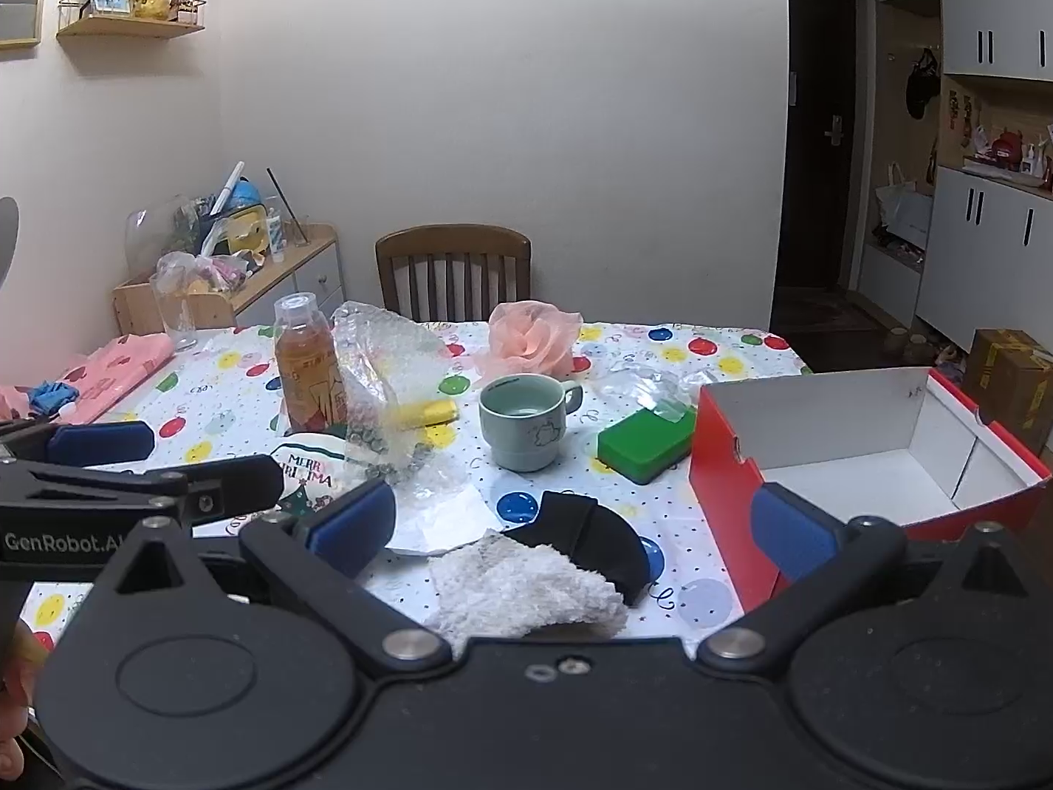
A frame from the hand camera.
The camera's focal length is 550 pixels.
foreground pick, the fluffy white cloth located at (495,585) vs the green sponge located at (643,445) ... fluffy white cloth
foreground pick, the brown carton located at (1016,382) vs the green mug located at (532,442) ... green mug
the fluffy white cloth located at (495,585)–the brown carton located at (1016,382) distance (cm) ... 188.2
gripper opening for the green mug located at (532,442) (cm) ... 8.7
